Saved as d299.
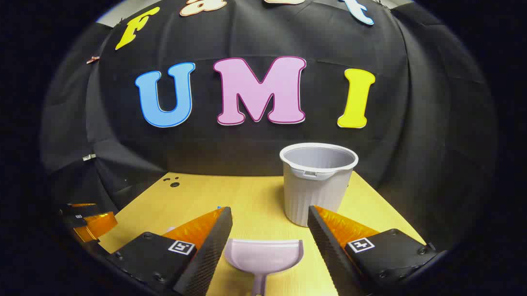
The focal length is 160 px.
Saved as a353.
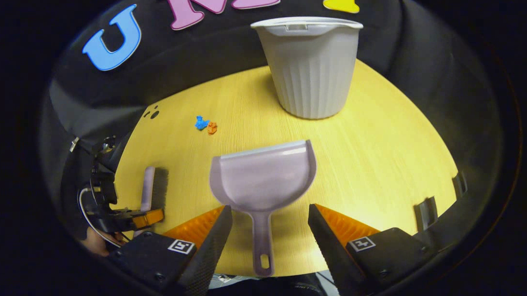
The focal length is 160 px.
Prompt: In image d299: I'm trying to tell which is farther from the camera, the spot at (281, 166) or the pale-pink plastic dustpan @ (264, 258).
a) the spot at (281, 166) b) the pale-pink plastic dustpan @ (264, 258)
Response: a) the spot at (281, 166)

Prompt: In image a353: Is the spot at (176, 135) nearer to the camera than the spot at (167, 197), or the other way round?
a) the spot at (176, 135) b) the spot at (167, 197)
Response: b) the spot at (167, 197)

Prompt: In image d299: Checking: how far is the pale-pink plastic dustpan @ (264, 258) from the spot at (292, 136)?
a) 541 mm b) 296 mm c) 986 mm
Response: a) 541 mm

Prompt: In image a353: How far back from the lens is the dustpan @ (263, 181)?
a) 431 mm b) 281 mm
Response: b) 281 mm

